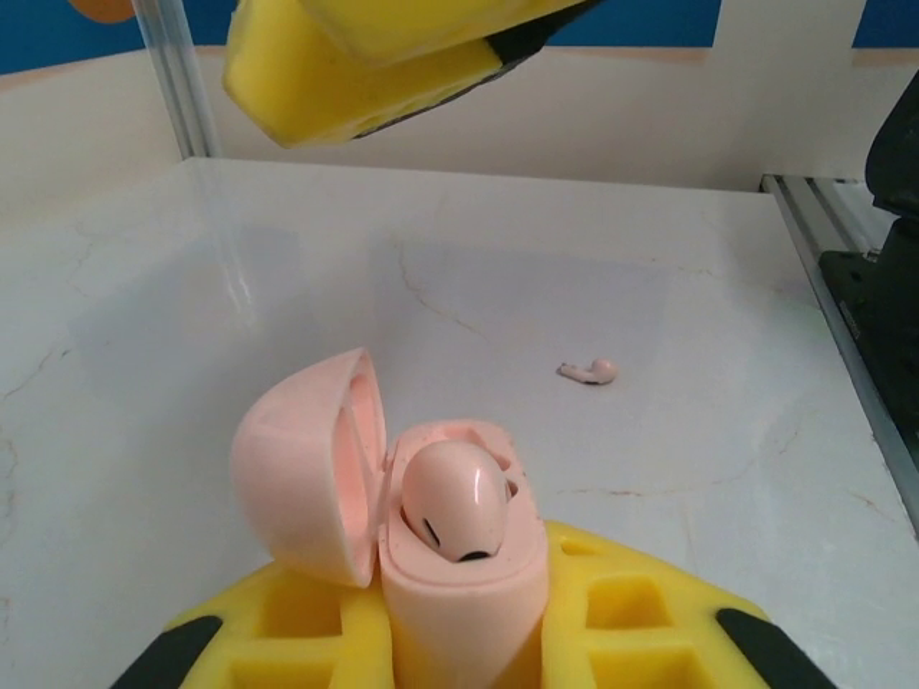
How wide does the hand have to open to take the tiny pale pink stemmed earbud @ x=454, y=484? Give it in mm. around 14 mm
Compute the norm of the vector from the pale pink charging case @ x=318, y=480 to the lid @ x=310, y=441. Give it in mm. around 5 mm
